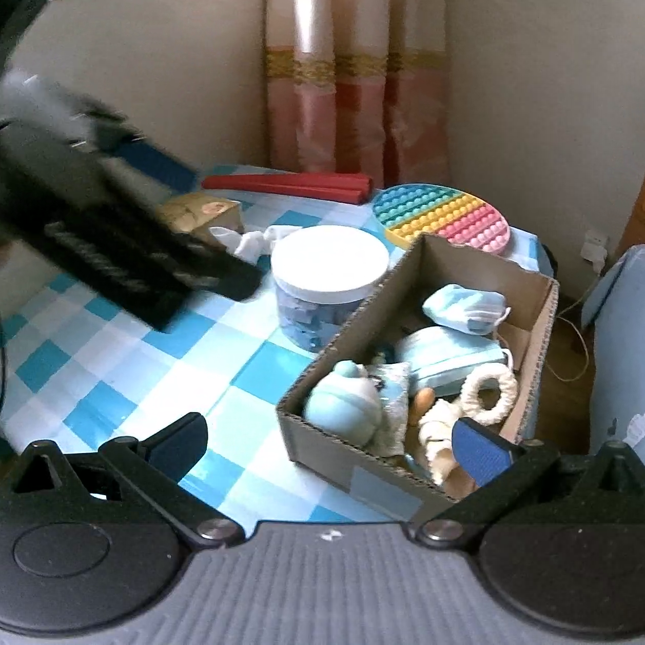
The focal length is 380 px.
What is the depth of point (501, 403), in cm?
25.4
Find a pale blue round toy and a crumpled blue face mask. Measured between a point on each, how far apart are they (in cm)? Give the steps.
Pale blue round toy: at (345, 407), depth ≈ 21.6 cm
Crumpled blue face mask: at (465, 309), depth ≈ 27.4 cm
Offset in the image plane ≈ 11.0 cm
Depth offset = 27.4 − 21.6 = 5.8 cm
Straight-line distance = √(offset in the image plane² + depth offset²) = √(11.0² + 5.8²) = 12.4 cm
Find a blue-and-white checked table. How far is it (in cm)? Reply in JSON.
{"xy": [88, 368], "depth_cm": 30.9}
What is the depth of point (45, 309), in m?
0.369
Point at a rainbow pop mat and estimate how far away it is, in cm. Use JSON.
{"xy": [445, 219], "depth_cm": 48.7}
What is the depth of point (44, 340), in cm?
33.3
